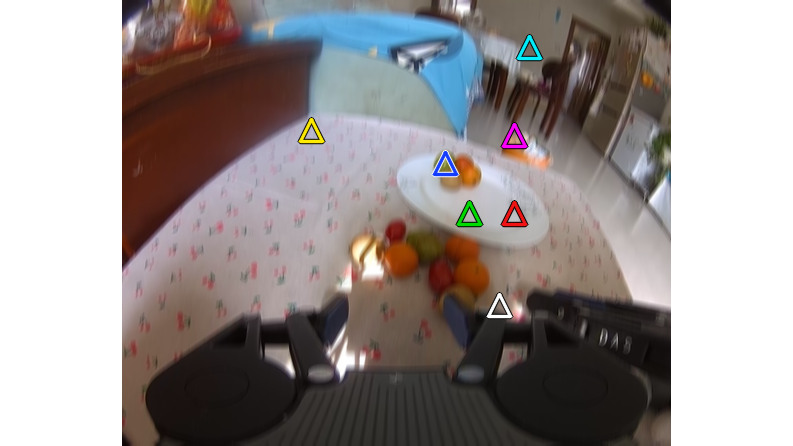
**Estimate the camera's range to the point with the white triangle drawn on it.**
21.3 centimetres

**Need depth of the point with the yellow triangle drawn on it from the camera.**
41.8 centimetres

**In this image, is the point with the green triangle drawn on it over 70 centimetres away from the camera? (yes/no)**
No

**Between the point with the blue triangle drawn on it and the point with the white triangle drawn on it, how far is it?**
20.5 centimetres

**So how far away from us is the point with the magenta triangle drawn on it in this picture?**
179.7 centimetres

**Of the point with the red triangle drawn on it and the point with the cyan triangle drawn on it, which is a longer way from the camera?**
The point with the cyan triangle drawn on it

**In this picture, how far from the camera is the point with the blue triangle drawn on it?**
33.6 centimetres

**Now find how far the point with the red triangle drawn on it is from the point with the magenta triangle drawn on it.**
185.9 centimetres

